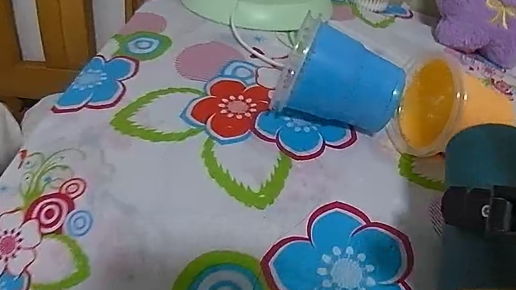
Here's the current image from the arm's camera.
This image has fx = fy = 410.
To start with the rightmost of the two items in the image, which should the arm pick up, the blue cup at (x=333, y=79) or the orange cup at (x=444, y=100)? The orange cup.
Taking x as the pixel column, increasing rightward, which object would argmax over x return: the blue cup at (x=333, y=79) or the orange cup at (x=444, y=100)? The orange cup.
